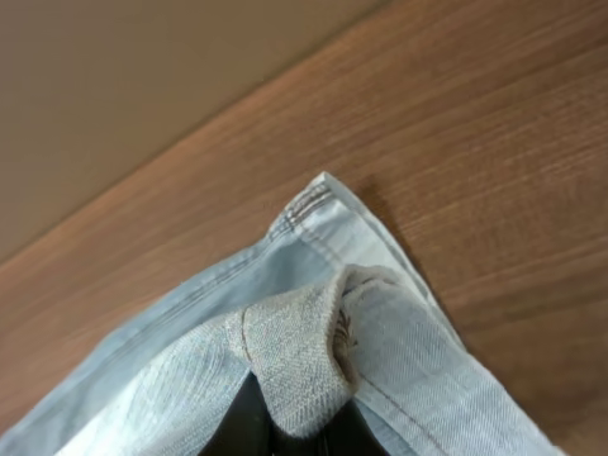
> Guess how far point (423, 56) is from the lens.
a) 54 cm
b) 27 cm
b
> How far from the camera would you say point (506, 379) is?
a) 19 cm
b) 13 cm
a
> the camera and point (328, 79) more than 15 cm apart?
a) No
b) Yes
b
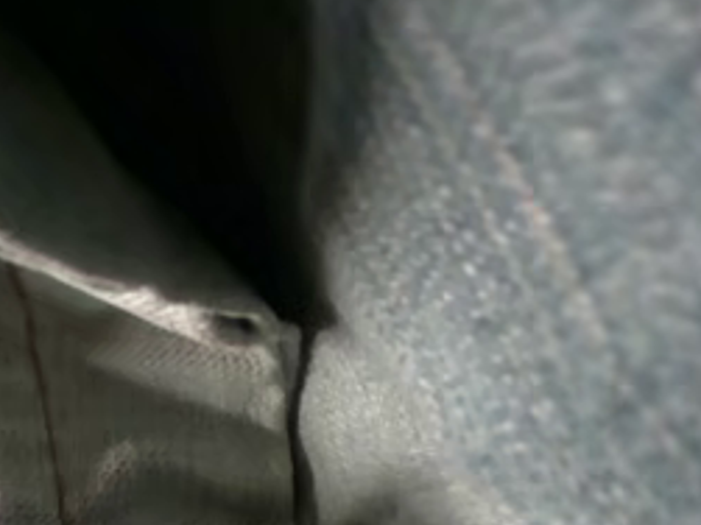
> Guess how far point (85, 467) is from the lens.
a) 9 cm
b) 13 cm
a
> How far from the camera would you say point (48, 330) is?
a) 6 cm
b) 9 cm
b
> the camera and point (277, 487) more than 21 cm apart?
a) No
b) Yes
a
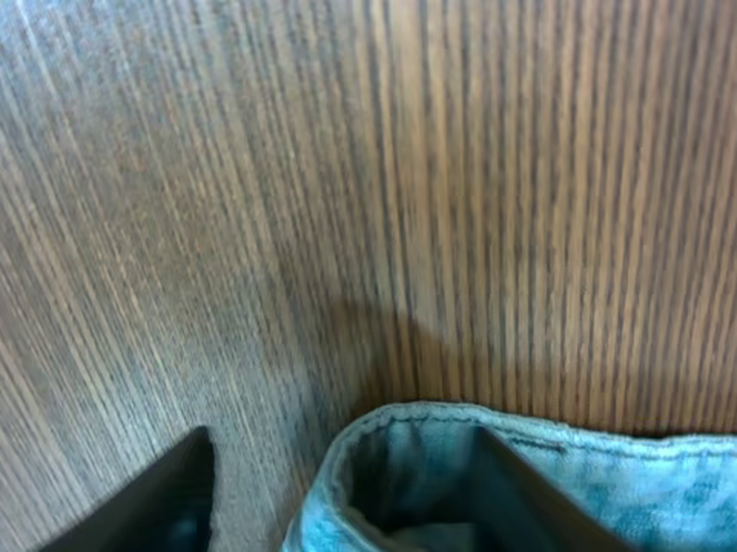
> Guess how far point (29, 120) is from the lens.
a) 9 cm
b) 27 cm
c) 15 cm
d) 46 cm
a
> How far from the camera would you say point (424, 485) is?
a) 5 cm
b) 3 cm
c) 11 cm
c
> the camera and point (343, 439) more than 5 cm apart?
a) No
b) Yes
b
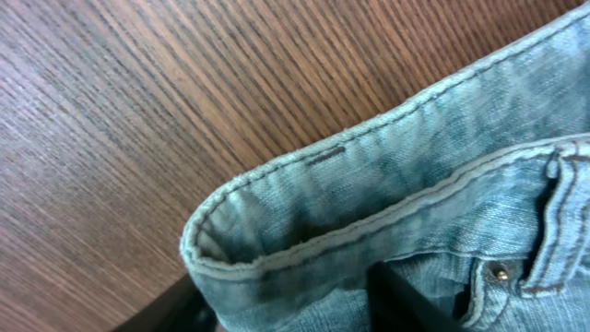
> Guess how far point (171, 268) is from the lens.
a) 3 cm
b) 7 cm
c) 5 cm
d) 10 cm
d
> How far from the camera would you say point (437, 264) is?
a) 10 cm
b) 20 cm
a
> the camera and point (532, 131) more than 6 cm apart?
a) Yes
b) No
a
